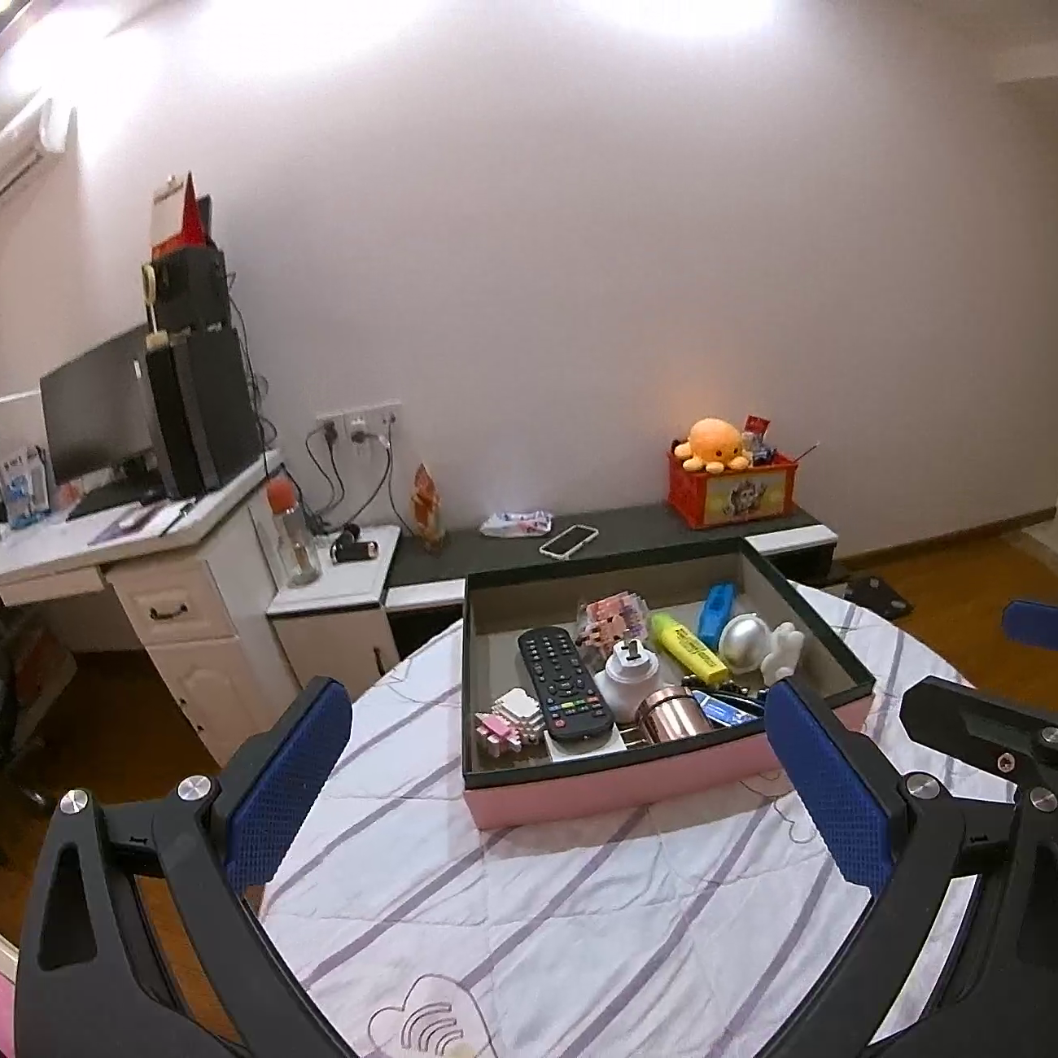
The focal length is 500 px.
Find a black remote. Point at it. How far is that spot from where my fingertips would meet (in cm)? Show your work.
Where the fingertips would meet: pixel (552, 666), depth ≈ 13.1 cm
Black remote: pixel (562, 684), depth ≈ 36.0 cm
Ahead = object depth − fingertip depth = 36.0 − 13.1 = 22.9 cm
Right of the fingertips ≈ 0.8 cm
Down from the fingertips ≈ 7.5 cm
Total distance = √(ahead² + right² + down²) = √(22.9² + 0.8² + 7.5²) = 24.1 cm
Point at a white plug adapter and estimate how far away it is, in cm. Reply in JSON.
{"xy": [631, 676], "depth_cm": 33.7}
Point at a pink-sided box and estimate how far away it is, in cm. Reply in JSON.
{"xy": [623, 786], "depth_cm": 27.9}
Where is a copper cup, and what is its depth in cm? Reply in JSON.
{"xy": [672, 713], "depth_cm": 30.6}
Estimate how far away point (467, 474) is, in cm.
138.3
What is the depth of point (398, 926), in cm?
21.2
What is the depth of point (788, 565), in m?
1.232
